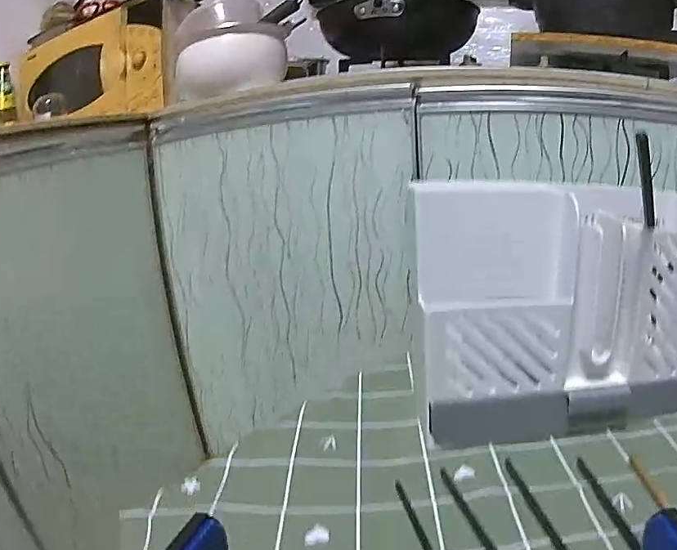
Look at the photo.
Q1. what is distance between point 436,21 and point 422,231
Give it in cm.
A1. About 70.3 cm

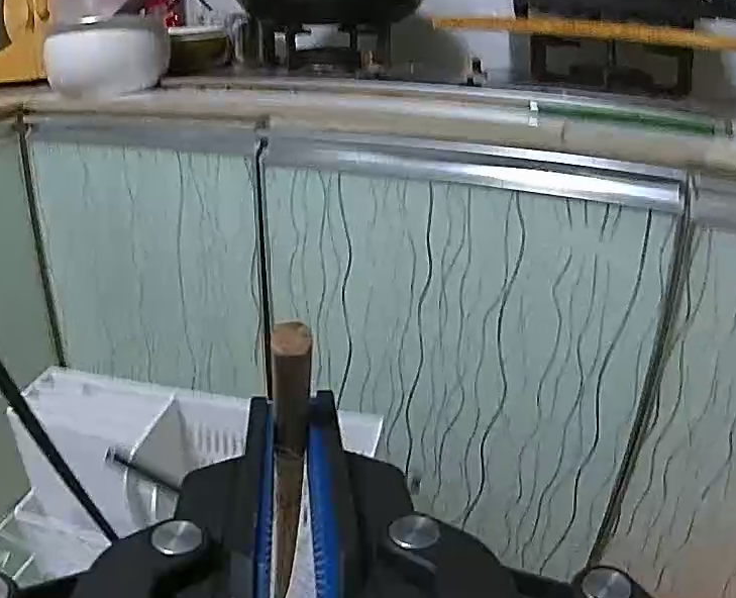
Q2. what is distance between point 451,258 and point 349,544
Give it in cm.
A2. About 54.3 cm

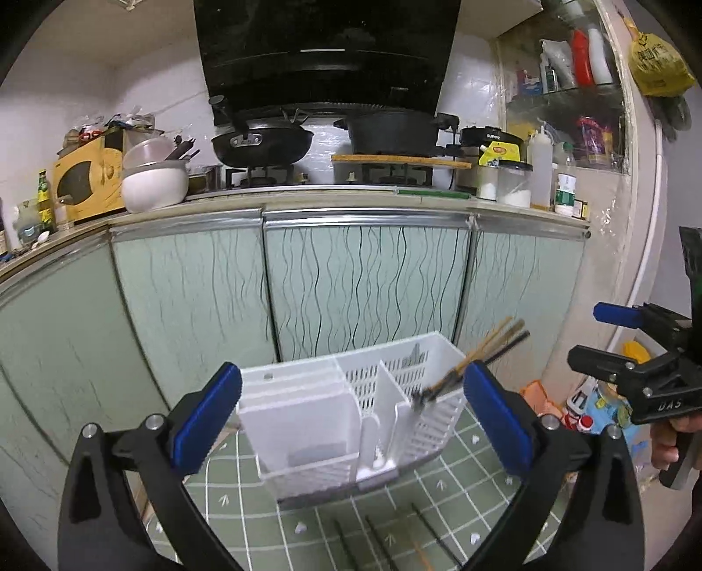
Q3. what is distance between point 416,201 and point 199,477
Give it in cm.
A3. About 61.9 cm

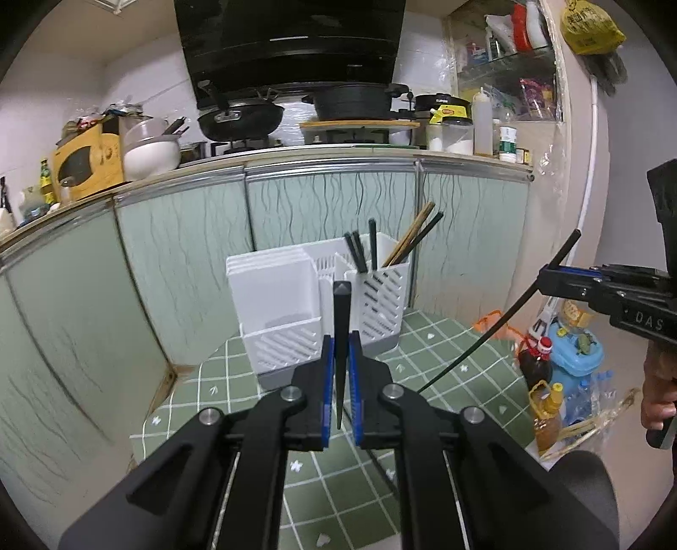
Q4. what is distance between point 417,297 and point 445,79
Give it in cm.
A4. About 111.6 cm

